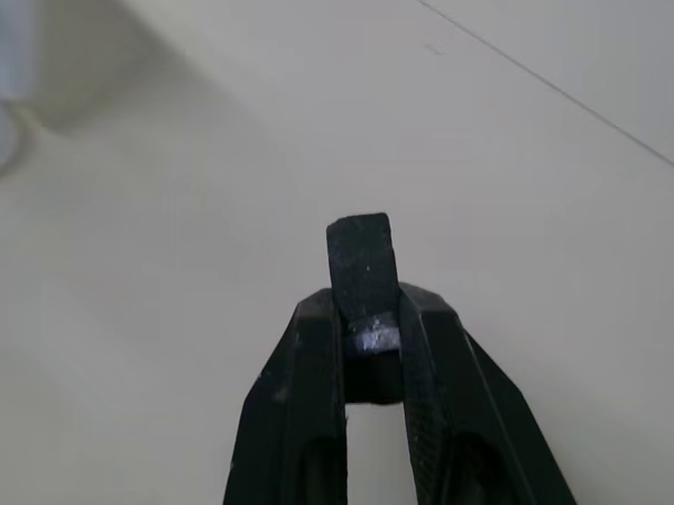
Depth of the surface at (430, 14) from the viewer?
[A] 0.494 m
[B] 0.230 m
B
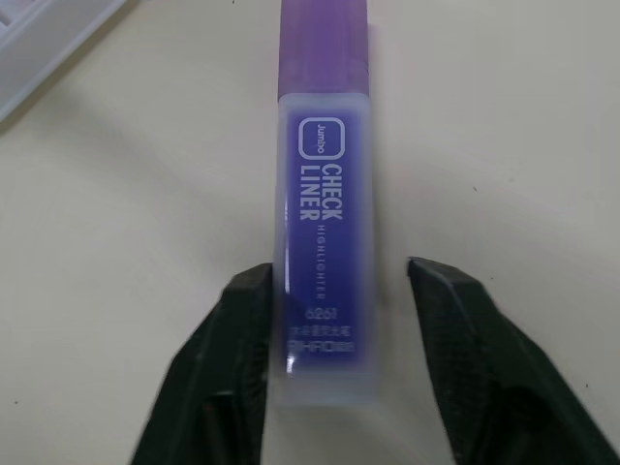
Depth of the surface at (328, 443) from the viewer?
[A] 0.051 m
[B] 0.027 m
[C] 0.095 m
[D] 0.015 m
C
